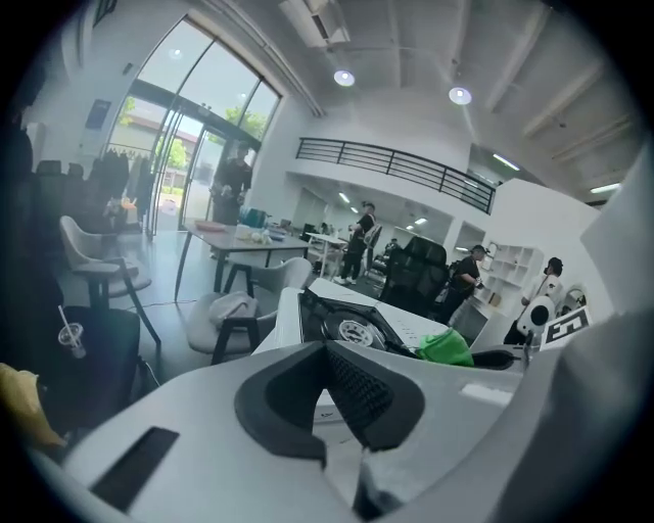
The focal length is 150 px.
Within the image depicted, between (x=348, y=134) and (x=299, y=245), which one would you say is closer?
(x=299, y=245)

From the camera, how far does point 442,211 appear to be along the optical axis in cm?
327.8

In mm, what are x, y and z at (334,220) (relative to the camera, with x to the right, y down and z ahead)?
(368, -1779, 6141)

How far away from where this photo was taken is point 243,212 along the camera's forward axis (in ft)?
10.255

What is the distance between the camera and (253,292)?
3.147 feet

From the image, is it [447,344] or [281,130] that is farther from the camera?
[281,130]

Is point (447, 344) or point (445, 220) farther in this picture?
point (445, 220)

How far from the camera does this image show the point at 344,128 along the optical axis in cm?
385.3

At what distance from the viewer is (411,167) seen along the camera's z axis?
3.424 m

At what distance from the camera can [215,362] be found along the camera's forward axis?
474mm

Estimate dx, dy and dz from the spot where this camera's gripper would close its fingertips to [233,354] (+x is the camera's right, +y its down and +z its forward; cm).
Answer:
(-39.0, 32.6, 42.2)

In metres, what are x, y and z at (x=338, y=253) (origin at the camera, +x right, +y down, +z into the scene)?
(0.350, -0.264, 4.087)

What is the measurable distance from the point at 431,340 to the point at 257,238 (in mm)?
1123

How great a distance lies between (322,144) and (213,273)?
478.1 centimetres

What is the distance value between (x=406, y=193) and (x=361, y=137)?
217.2 centimetres

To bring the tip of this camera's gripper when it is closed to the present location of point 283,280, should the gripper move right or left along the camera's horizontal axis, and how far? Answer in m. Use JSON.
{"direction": "left", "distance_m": 0.244}

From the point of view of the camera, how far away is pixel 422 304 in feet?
3.580

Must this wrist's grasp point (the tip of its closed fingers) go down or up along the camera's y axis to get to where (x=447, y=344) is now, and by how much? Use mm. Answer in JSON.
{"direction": "down", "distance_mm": 58}

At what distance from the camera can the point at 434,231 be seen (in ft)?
13.680

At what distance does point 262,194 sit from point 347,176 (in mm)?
2543

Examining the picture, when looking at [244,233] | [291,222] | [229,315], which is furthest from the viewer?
[291,222]

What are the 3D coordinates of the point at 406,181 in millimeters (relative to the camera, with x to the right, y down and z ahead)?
(2117, -2173, 3515)

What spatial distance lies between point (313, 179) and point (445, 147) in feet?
13.929

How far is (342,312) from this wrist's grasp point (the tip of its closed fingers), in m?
0.225

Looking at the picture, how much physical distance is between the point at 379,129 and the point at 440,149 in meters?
1.815

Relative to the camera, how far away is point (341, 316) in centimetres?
31.2

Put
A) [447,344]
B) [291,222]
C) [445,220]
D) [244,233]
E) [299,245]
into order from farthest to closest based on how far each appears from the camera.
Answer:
[291,222]
[445,220]
[299,245]
[244,233]
[447,344]
